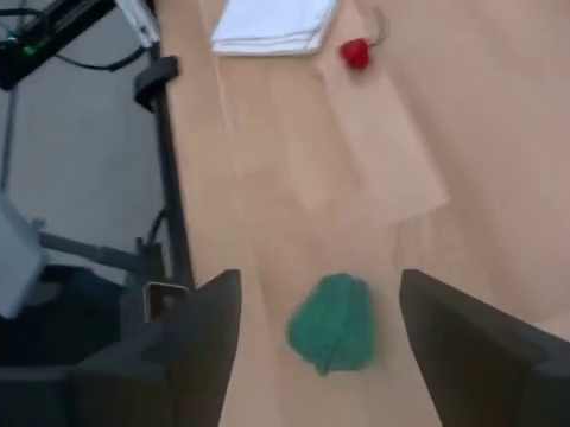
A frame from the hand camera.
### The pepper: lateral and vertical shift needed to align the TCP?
0.5 inches right; 2.8 inches down

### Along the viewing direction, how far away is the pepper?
8.1 inches

